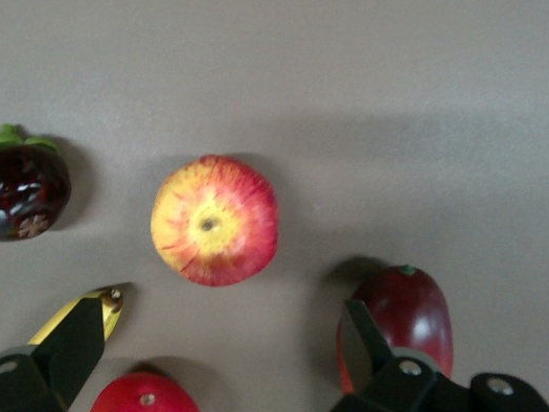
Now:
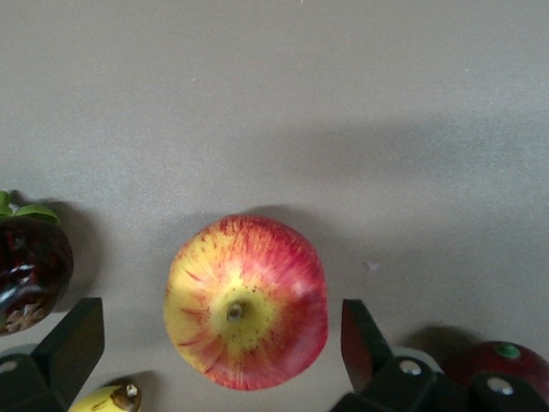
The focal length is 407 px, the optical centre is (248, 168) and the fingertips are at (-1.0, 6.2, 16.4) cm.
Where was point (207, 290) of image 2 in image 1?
[188, 206]
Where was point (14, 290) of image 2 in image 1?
[24, 204]
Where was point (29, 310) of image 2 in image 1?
[38, 219]
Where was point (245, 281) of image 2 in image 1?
[217, 202]
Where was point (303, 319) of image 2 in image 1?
[259, 232]
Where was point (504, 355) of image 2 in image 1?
[404, 272]
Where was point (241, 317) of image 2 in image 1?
[211, 229]
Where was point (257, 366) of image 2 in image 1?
[222, 266]
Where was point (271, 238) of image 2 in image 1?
[239, 171]
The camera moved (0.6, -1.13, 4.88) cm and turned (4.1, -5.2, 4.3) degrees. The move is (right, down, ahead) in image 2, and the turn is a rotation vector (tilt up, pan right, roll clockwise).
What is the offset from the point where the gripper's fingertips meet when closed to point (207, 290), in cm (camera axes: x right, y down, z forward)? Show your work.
Same point in image 1: (188, 206)
Lens distortion: small
Without the rotation = (188, 206) rotated by (-4.1, 5.2, -4.3) degrees = (229, 238)
Disparity in y = 238 - 290 = -52 px
Pixels from centre = 238 - 168 = 70 px
Depth = (focal length * move down - pixels from centre * move ahead) / disparity = (407 * (-1.13) - 70 * 4.88) / (-52) = (-459.91 - 341.6) / (-52) = -801.51 / (-52) = 15.4 cm
Right of the camera = (x - centre x) * depth / focal length = (207 - 248) * 15.4 / 407 = -1.6 cm
Down from the camera = (y - centre y) * depth / focal length = (290 - 168) * 15.4 / 407 = 4.6 cm
From the fingertips = (right, down, depth) - fingertips = (-1.6, 4.6, 15.4) - (-1.0, 6.2, 16.4) = (-0.6, -1.6, -1.0) cm
If I closed now, would that point be between the fingertips? maybe
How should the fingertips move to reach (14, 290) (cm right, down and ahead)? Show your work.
Same point in image 1: (24, 204)
Lens distortion: small
Without the rotation = (24, 204) rotated by (-4.1, 5.2, -4.3) degrees = (72, 246)
Disparity in x = 72 - 14 = 58 px
Pixels from centre = 72 - 248 = -176 px
Depth = (focal length * move right - pixels from centre * move ahead) / disparity = (407 * 0.6 - (-176) * 4.88) / 58 = (244.2 - (-858.88)) / 58 = 1103.08 / 58 = 19.0 cm
Right of the camera ≈ -11.1 cm
Down from the camera ≈ 5.7 cm
From the fingertips = (right, down, depth) - fingertips = (-11.1, 5.7, 19.0) - (-1.0, 6.2, 16.4) = (-10.1, -0.5, 2.6) cm
If I closed now, would that point be between the fingertips? no
